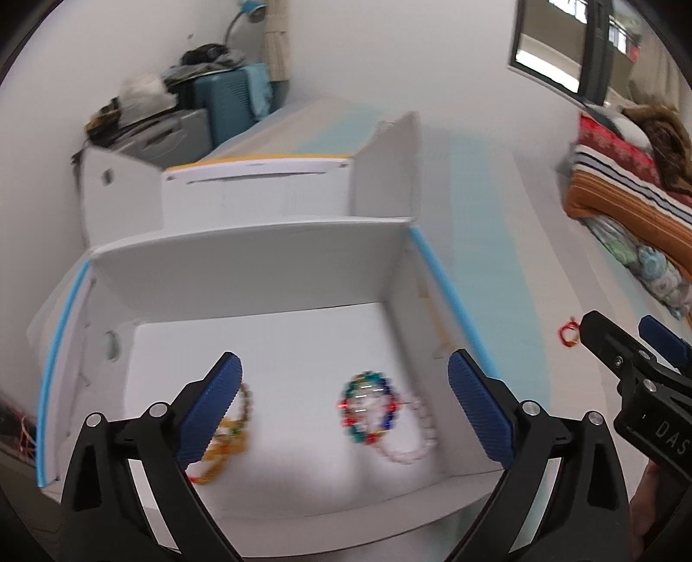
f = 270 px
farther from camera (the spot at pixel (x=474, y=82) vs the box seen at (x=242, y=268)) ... The spot at pixel (x=474, y=82)
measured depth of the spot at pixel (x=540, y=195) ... 0.709 metres
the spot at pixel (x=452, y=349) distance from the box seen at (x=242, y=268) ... 0.200 metres
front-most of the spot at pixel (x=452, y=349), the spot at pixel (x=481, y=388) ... The spot at pixel (x=481, y=388)
